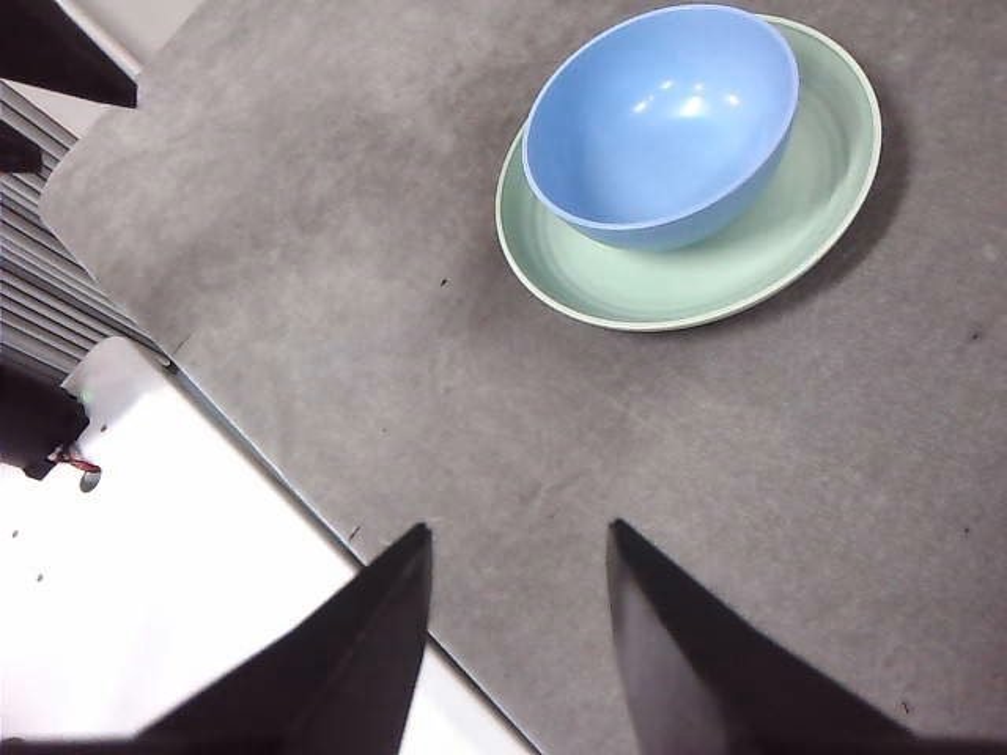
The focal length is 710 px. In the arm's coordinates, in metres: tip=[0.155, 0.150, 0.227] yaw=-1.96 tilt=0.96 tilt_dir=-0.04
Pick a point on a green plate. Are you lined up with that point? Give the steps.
Green plate: pixel (609, 287)
Where the gripper would land if it went straight down: (734, 679)
Gap right in the image: about -0.036 m
Gap up in the image: about 0.195 m
Image right, in the arm's axes = (cos(yaw), sin(yaw)) = (cos(-1.96), sin(-1.96)) = (-0.379, -0.925)
Image up, in the arm's axes = (-sin(yaw), cos(yaw)) = (0.925, -0.379)
Move = gap right * image right + gap up * image up = -0.036 * (-0.379, -0.925) + 0.195 * (0.925, -0.379) = (0.194, -0.041) m
New position = tip + move = (0.155, 0.150) + (0.194, -0.041) = (0.349, 0.109) m
Length of the move = sqrt(0.194^2 + (-0.041)^2) = 0.198 m
Lined up (within 0.02 m)? 0.198 >= 0.02, so no
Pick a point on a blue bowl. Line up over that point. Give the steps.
Blue bowl: pixel (655, 137)
Where the gripper would land if it went straight down: (734, 679)
Gap right in the image: about 0.000 m
Gap up in the image: about 0.280 m
Image right, in the arm's axes = (cos(yaw), sin(yaw)) = (cos(-1.96), sin(-1.96)) = (-0.379, -0.925)
Image up, in the arm's axes = (-sin(yaw), cos(yaw)) = (0.925, -0.379)
Move = gap right * image right + gap up * image up = 0.000 * (-0.379, -0.925) + 0.280 * (0.925, -0.379) = (0.259, -0.106) m
New position = tip + move = (0.155, 0.150) + (0.259, -0.106) = (0.414, 0.044) m
Length of the move = sqrt(0.259^2 + (-0.106)^2) = 0.280 m
Lined up before the move (within 0.02 m)? 0.280 >= 0.02, so no
